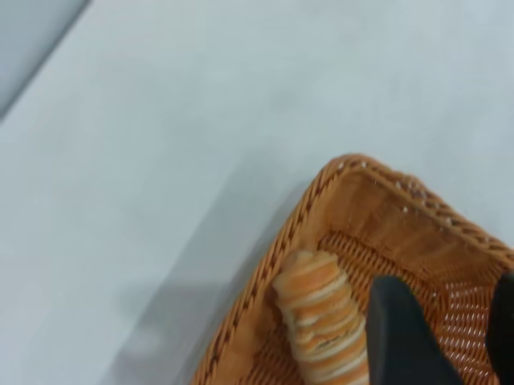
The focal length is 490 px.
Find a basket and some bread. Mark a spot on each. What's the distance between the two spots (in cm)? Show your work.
Basket: pixel (363, 212), depth ~ 43.2 cm
Bread: pixel (325, 322), depth ~ 37.2 cm
Gap across the image ~ 9.2 cm
Depth gap = 43.2 - 37.2 = 6.0 cm
Total distance = sqrt(gap across the image**2 + depth gap**2) = sqrt(9.2**2 + 6.0**2) = 11.0 cm
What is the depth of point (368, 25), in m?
0.55
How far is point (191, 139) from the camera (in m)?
0.49
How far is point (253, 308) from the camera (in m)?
0.36
